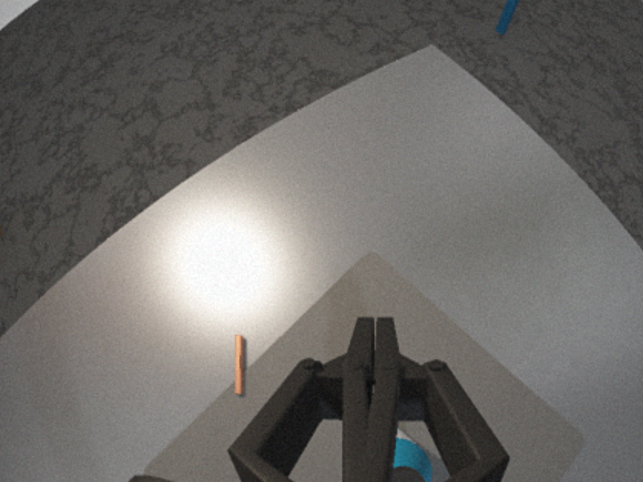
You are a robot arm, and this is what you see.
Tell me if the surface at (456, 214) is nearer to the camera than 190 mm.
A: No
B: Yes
A
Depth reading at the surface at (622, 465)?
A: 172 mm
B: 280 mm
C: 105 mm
B
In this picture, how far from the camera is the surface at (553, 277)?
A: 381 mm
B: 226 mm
A
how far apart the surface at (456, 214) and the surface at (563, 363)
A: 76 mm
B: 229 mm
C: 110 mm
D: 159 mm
B
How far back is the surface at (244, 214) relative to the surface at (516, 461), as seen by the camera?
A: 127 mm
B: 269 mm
A
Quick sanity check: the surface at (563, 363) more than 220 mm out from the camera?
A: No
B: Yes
B
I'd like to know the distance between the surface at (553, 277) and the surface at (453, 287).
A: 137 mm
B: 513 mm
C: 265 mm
A
